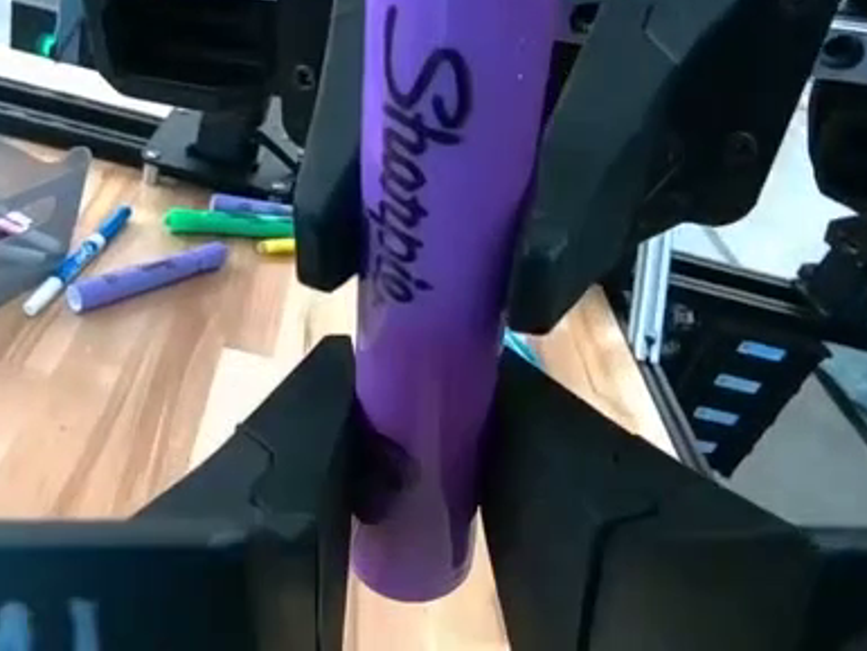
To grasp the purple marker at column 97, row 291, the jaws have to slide left.
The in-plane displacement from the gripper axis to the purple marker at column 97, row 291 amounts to 175 mm to the left and 126 mm down.
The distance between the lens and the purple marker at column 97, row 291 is 462 mm.
